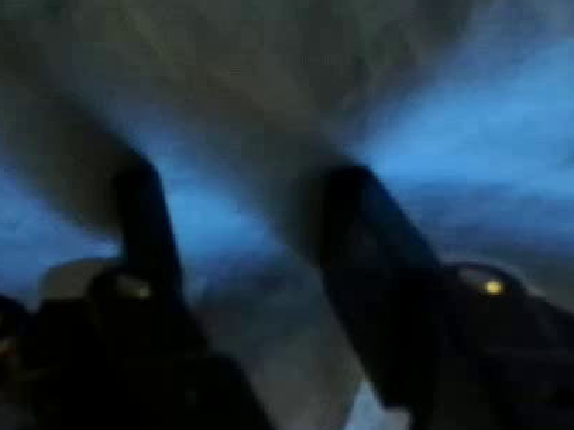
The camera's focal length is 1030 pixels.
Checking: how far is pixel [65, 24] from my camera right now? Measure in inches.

5.8 inches

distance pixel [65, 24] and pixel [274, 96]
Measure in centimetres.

3.3 centimetres

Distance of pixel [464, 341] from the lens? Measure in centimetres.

12.0 centimetres

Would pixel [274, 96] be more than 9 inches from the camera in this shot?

no

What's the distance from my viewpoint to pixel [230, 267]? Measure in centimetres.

17.6 centimetres

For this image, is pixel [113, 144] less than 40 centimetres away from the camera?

yes

